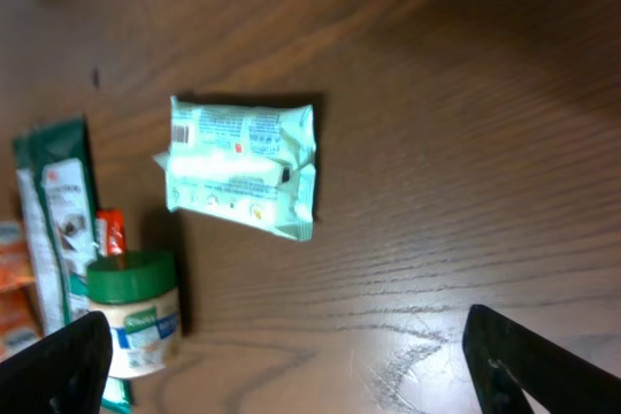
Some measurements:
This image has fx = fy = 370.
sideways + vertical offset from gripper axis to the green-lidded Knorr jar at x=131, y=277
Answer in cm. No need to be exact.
Left: 11 cm, down: 9 cm
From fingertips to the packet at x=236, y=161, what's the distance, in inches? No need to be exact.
Around 6 in
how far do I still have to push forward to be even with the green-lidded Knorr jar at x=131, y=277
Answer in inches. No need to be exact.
Around 6 in
